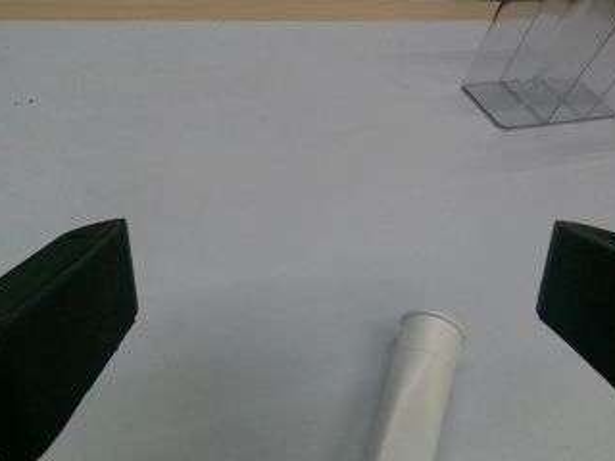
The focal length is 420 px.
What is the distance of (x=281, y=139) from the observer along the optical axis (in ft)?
0.864

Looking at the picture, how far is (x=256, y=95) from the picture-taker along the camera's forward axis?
0.289m

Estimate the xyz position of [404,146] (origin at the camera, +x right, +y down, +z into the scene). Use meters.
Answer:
(0.064, -0.055, 0.277)

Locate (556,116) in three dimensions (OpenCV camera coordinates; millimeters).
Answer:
(190, -87, 316)

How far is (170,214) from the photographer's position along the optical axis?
8.44 inches

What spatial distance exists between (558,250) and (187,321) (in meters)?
0.143

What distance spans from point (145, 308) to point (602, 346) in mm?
162

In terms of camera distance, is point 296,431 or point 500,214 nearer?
point 296,431

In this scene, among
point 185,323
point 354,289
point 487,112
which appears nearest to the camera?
point 185,323

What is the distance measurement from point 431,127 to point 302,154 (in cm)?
10.1

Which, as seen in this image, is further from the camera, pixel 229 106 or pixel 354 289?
pixel 229 106

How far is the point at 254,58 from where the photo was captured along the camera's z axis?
31.8 centimetres

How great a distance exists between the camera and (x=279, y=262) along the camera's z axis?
205 mm

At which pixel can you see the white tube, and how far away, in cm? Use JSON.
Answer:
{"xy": [416, 394], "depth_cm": 15.0}

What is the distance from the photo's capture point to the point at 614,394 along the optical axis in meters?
0.186

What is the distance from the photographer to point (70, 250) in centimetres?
7.6

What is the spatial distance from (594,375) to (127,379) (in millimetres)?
205

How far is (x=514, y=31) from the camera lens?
0.948ft
